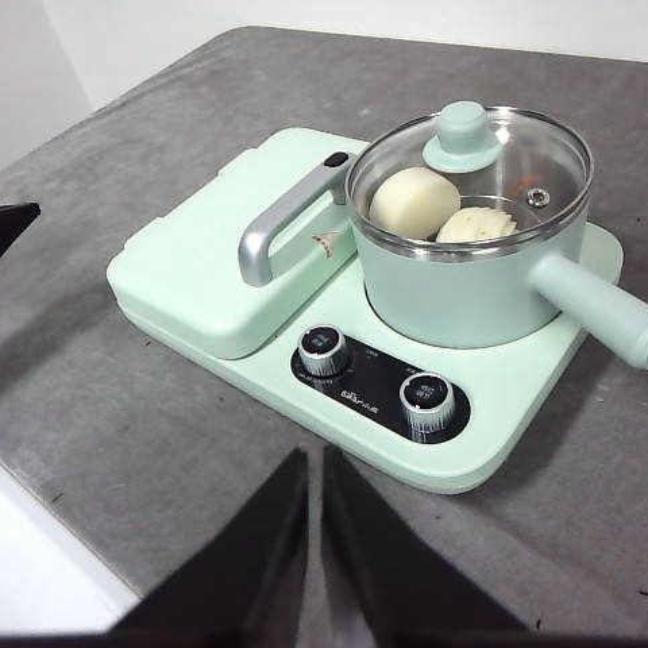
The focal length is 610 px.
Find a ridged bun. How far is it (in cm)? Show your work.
Location: (479, 224)
Opposite edges: (444, 224), (516, 224)
Span in pixels = 516 - 444 = 72 px
Actual span ≈ 4.6 cm
Depth = focal length * actual span / span in pixels = 610 * 4.6 / 72 = 39.0 cm
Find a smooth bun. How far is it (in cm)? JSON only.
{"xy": [413, 201], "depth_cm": 43.0}
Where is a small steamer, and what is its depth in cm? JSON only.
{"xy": [478, 290], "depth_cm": 37.1}
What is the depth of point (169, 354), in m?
0.54
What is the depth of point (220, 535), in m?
0.09
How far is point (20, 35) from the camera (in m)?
1.41
